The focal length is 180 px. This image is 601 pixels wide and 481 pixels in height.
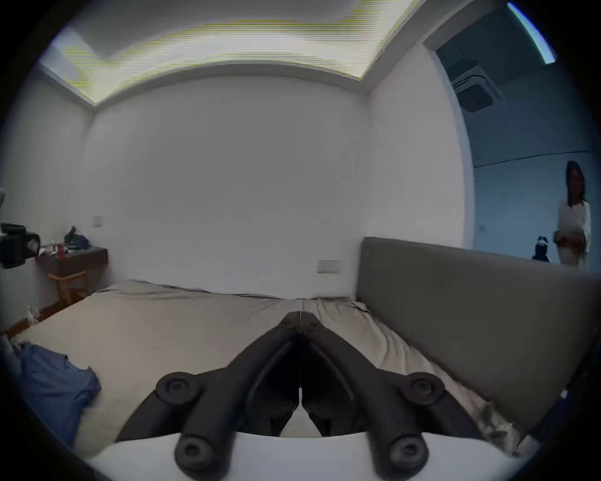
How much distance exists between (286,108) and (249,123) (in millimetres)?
317

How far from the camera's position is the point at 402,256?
85.1 centimetres

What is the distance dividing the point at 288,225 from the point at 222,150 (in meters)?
0.758

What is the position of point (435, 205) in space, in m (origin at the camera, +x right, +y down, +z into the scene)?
(0.667, -0.176, 0.703)

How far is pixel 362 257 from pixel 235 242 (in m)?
0.938

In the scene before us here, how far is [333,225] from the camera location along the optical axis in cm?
129.2

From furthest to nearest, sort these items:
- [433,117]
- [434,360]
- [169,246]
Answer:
1. [169,246]
2. [433,117]
3. [434,360]

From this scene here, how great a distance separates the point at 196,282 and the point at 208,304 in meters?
0.279

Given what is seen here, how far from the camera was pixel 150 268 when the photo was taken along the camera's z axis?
3.618 ft

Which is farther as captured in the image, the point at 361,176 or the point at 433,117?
the point at 361,176

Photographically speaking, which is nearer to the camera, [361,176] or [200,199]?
[200,199]

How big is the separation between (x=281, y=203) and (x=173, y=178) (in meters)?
0.880

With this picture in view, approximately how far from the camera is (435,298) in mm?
590

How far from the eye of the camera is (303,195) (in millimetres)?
1241

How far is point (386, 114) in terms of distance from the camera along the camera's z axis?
41.27 inches

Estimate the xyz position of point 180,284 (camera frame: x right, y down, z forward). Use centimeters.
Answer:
(-93.2, 34.0, 115.5)

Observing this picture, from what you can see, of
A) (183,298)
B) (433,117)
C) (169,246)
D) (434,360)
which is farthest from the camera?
(169,246)

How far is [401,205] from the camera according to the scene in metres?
0.971

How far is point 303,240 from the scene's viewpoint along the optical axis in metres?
1.272

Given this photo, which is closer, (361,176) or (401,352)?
(401,352)

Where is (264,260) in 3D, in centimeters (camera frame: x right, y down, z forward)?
(-25.4, 13.8, 124.4)

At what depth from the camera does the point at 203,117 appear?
1.075 meters

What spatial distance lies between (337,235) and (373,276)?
40.2 centimetres
